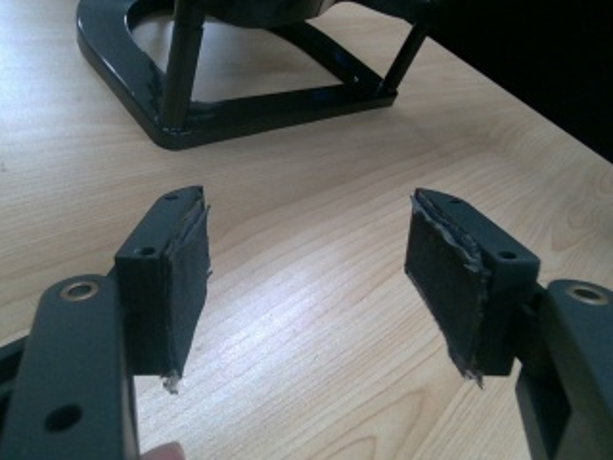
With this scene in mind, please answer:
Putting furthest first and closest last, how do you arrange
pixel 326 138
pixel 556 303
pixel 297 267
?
1. pixel 326 138
2. pixel 297 267
3. pixel 556 303

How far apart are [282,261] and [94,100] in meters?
0.165

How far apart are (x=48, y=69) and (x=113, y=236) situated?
0.150m

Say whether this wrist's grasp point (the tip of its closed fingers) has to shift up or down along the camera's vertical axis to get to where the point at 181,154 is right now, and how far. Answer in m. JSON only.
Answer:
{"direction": "up", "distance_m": 0.056}

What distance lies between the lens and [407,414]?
0.196 metres

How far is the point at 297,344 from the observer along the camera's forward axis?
0.200m

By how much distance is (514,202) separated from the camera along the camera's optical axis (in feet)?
1.261

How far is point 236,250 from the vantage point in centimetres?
22.5

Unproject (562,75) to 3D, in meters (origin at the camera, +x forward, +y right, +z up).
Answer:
(0.614, 0.365, 0.221)

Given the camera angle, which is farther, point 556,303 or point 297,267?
point 297,267

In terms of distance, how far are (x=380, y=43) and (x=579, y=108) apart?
0.992 feet

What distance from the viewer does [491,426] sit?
0.690 feet

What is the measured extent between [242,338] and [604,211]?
1.396 ft

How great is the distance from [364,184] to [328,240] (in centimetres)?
7.6

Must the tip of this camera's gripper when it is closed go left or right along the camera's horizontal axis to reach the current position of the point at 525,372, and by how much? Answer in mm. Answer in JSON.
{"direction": "right", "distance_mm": 38}

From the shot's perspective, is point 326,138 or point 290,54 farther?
point 290,54

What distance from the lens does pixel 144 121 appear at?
25.8cm

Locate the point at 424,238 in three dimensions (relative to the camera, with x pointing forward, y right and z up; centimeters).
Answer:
(11.0, 3.0, -0.2)

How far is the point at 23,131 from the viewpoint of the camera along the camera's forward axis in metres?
0.224

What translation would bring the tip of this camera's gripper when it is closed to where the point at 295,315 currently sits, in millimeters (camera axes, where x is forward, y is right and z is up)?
(97, -8, -36)

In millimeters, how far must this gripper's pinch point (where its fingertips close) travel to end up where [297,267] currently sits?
120

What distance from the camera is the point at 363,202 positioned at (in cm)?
29.8

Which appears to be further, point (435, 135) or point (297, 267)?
point (435, 135)

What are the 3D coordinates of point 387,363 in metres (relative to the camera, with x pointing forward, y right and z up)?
(0.212, 0.041, -0.067)

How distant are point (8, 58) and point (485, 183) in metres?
0.387

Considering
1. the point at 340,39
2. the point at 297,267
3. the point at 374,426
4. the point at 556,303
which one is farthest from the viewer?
the point at 340,39

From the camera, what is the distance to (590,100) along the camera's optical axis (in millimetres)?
596
